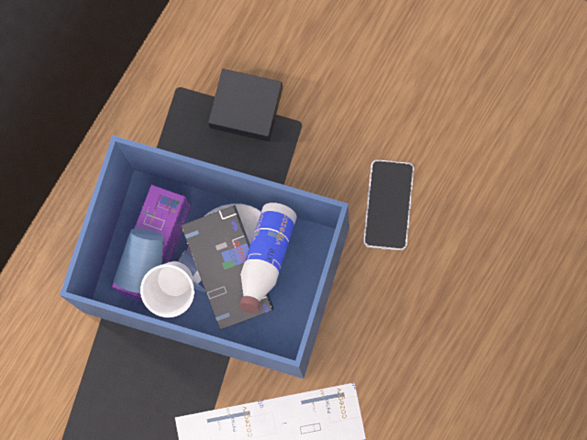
### What's nearer the camera in this picture, point (79, 126) or the bottle at (266, 254)?
bottle at (266, 254)

### How far back from the lens is the box at (222, 263), in m? Round it. Digits only.
2.6

### Give me the range from the camera to point (236, 185). [m] Round it. Digits only.
2.6

### How far away does the phone at (388, 204) sit from the point where this was shot, in m? Round it. Digits only.
2.7

### From the viewpoint of this shot, is point (514, 251) under 1 metre away?
Nope.

### i need the depth for point (60, 317)
[m] Round it. Digits only.
2.7

